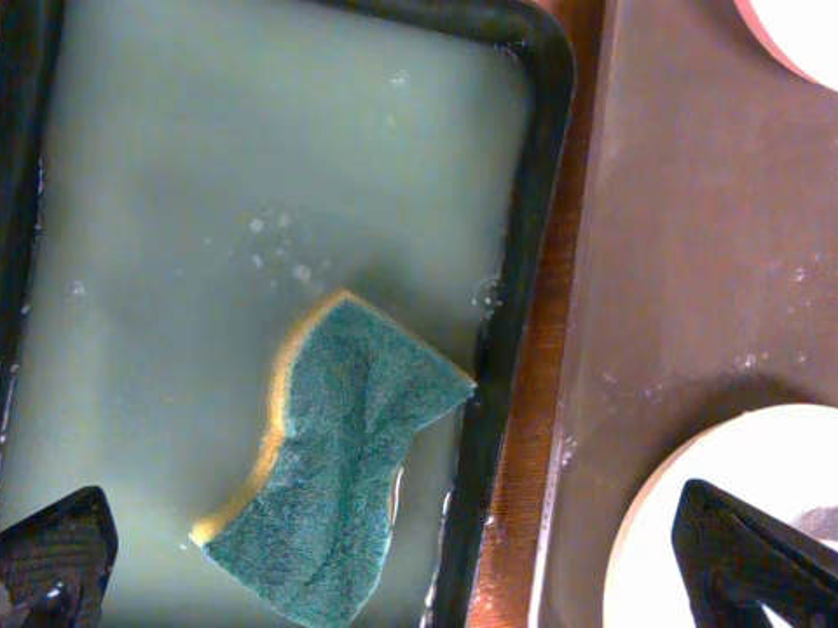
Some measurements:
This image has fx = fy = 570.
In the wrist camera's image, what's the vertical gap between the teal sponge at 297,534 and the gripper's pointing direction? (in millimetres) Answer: down: 95mm
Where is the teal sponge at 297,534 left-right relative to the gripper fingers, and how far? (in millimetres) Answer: left: 37mm
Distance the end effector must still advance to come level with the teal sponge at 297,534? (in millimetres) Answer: 84mm
